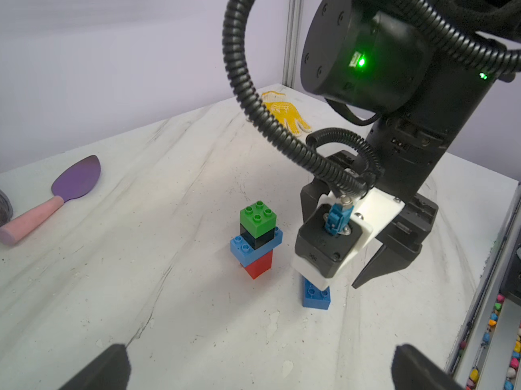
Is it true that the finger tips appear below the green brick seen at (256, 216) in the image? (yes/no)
yes
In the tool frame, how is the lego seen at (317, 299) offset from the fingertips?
6.4 centimetres right, 16.3 centimetres down, 19.2 centimetres forward
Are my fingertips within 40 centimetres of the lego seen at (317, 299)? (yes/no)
yes
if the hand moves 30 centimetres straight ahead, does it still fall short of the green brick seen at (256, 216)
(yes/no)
no
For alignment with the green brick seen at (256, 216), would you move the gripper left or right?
left
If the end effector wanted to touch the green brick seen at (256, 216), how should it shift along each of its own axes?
1.2 centimetres left, 6.2 centimetres down, 21.2 centimetres forward
